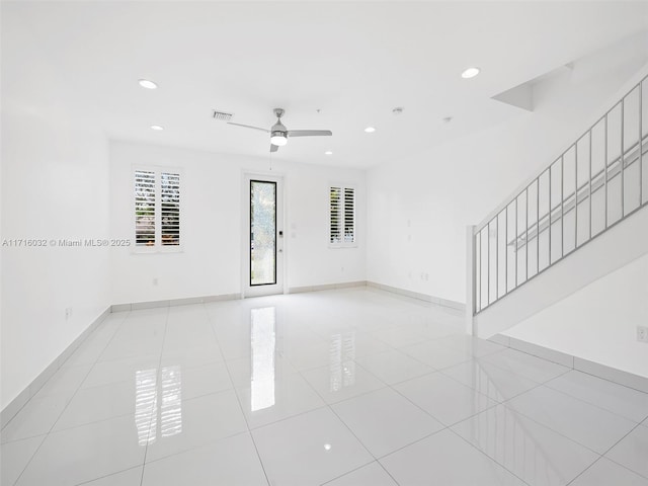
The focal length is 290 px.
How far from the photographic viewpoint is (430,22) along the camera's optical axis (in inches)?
84.6

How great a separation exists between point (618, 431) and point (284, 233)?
17.3ft

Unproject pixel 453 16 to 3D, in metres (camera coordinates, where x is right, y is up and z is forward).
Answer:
(0.93, 1.63, 2.10)

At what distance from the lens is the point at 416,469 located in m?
1.61

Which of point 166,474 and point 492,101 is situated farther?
point 492,101

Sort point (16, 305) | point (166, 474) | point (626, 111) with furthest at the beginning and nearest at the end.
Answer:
point (626, 111)
point (16, 305)
point (166, 474)

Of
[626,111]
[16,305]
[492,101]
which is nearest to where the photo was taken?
[16,305]

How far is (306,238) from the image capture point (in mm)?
6371

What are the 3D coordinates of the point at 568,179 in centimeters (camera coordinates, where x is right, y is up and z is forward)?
(260, 67, 310)

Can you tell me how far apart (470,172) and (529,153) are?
3.07ft

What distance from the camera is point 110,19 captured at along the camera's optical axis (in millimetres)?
2105

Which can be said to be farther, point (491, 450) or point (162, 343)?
point (162, 343)

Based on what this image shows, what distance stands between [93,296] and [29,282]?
1.73 metres

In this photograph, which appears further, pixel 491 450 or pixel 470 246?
pixel 470 246

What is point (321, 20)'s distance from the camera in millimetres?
2121

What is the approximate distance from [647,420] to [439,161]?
4.08 meters

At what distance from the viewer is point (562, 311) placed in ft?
9.85

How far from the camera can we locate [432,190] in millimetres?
5270

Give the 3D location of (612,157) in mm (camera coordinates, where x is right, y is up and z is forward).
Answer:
(2716, 807, 2748)

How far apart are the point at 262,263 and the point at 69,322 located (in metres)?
3.33

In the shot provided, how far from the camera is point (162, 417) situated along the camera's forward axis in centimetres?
208

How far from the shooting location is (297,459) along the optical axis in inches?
66.7

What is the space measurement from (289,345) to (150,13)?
128 inches
